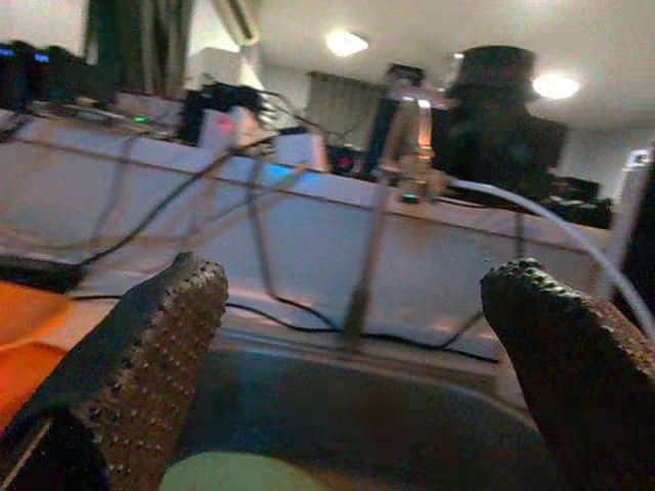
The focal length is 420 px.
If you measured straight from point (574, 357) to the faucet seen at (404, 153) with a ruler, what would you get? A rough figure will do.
Best guess: 13 in.
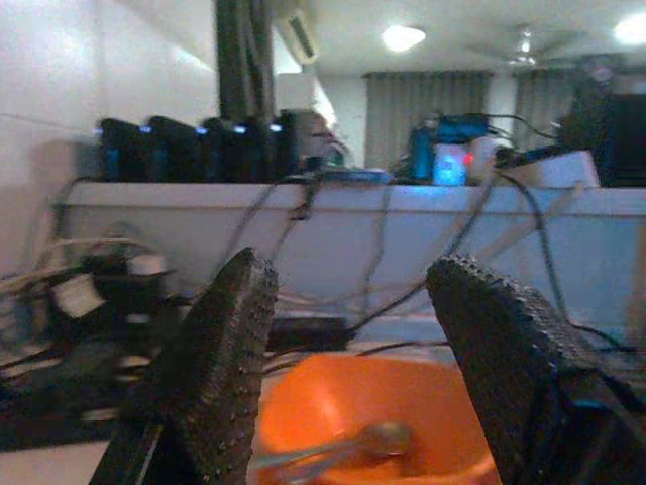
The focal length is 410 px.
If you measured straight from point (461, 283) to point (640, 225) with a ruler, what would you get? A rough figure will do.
Best guess: 25 in.
